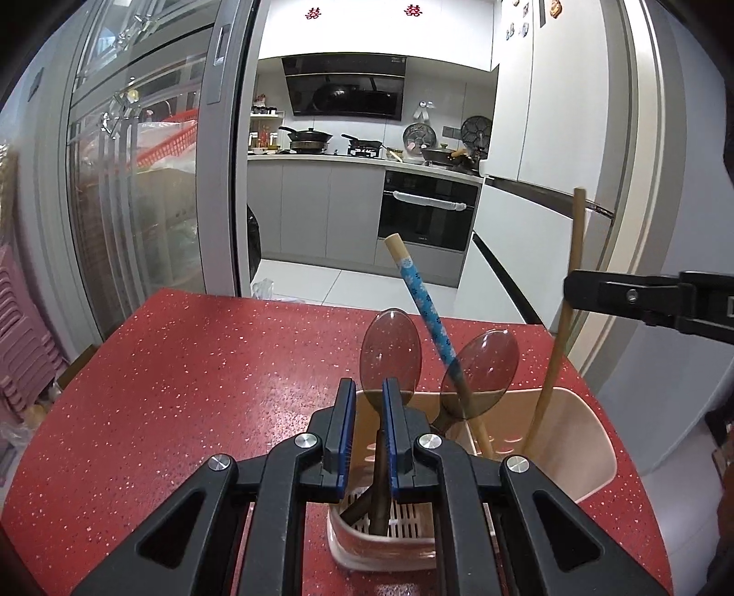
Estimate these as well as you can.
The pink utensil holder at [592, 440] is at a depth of 11.8 cm.
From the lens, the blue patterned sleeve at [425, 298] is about 13.4 cm away.
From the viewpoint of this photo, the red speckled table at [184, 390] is 26.5 cm away.
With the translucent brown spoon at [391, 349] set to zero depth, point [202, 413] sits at 11.0 cm.
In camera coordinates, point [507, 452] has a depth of 16.2 cm.
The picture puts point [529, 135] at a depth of 62.4 cm.
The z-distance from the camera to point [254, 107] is 169.2 cm.
